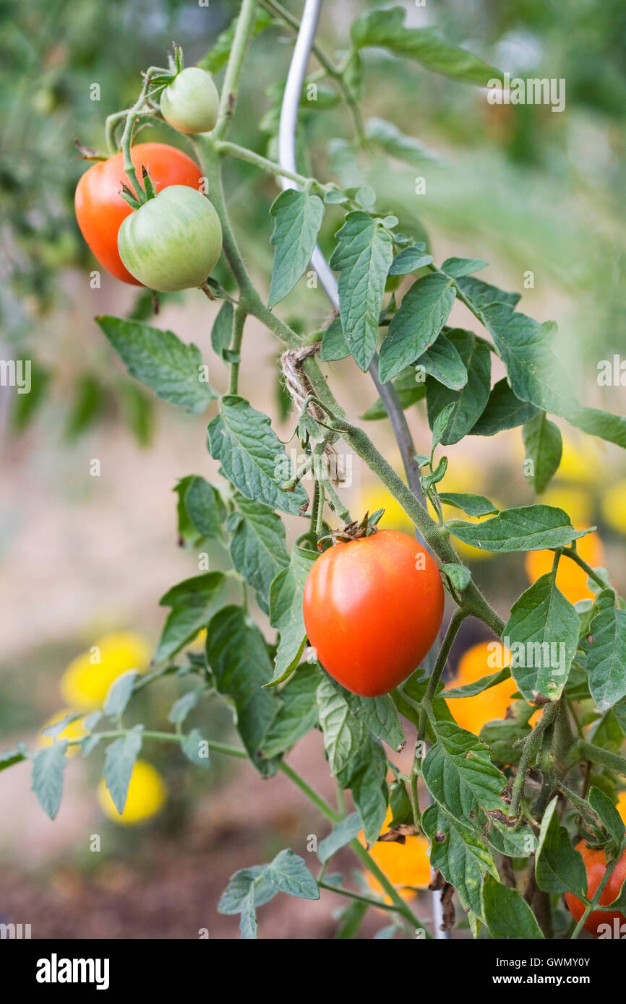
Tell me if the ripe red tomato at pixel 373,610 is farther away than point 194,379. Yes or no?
no
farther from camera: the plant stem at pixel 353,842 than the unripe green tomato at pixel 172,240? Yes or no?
yes
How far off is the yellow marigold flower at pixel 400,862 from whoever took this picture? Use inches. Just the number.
26.8
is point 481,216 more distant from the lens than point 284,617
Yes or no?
no
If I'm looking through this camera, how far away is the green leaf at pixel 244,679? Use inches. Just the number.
24.0
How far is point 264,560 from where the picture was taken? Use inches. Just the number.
22.5
